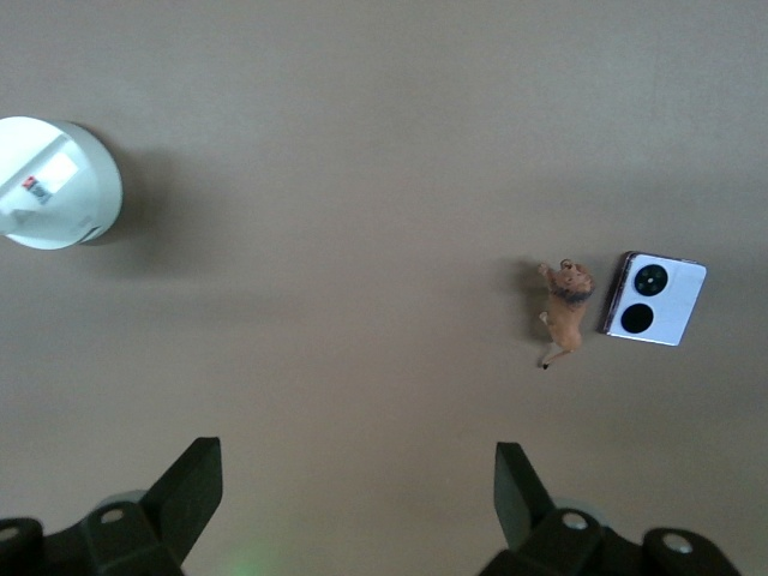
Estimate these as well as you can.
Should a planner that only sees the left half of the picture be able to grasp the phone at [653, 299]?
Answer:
no
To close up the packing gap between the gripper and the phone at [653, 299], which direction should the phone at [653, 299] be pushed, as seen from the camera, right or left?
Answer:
left
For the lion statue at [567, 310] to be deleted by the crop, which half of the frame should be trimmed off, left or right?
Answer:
right
